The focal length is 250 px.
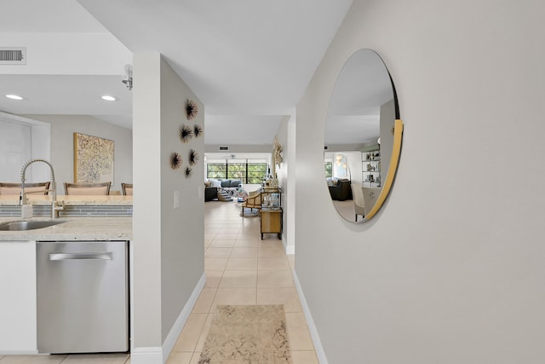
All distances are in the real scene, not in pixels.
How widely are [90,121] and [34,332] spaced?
173 inches

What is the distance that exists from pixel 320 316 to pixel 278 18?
1.92m

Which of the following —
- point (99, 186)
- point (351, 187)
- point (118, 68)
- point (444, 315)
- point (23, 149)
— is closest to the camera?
point (444, 315)

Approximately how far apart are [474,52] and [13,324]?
2.83 m

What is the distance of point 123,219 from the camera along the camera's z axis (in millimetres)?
2318

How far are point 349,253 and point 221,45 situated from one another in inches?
58.2

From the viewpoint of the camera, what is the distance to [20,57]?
228cm

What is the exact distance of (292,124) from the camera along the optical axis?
3.96 metres

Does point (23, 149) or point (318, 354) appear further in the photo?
point (23, 149)

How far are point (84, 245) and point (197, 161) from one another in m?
1.21

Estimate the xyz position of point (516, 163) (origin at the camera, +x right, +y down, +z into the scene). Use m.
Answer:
(0.44, -0.03, 0.45)

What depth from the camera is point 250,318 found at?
2287 mm

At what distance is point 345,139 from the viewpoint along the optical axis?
52.1 inches

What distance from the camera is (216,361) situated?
5.86 feet

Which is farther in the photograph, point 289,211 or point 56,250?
point 289,211

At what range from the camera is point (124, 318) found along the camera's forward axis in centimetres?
176

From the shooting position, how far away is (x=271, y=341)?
78.7 inches

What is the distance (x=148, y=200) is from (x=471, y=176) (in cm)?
174

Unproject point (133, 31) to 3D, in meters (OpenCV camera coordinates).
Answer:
(-0.82, -0.88, 1.47)

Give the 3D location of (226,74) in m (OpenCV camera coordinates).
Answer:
(-0.39, -0.89, 2.09)

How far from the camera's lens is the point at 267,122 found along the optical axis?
204 inches

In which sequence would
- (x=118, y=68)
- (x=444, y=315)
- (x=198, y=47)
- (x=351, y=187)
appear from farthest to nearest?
(x=118, y=68) → (x=198, y=47) → (x=351, y=187) → (x=444, y=315)

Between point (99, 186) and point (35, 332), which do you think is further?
point (99, 186)
